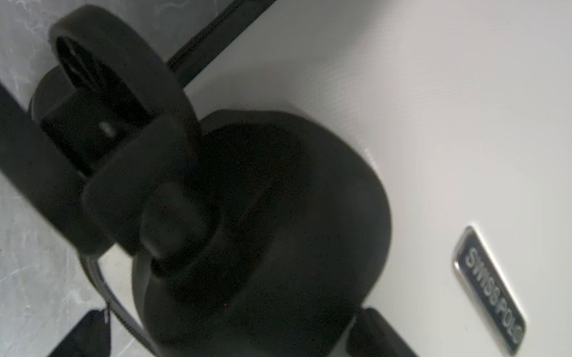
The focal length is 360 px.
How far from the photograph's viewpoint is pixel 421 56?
0.12 m

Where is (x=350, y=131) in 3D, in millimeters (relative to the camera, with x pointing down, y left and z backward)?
(-13, -17, -105)

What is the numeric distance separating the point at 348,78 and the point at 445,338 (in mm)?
83

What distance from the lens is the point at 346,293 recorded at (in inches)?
3.72

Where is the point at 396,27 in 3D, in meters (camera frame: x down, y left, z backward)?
(-0.044, -0.033, -0.112)

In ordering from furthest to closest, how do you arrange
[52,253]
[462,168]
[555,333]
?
1. [52,253]
2. [555,333]
3. [462,168]

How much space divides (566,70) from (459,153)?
0.298ft

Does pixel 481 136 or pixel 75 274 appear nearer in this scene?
pixel 481 136

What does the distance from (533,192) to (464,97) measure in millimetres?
56

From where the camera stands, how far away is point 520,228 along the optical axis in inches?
6.15

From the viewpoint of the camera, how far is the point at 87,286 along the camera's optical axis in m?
0.26

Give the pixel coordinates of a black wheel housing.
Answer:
(257,245)

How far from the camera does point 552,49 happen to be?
16.9 cm

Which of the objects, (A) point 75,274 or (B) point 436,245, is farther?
(A) point 75,274

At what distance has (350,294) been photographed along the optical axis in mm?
95

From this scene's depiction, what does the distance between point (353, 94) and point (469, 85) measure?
5.3cm

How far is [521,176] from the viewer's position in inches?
6.13

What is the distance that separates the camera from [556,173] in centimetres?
17.3
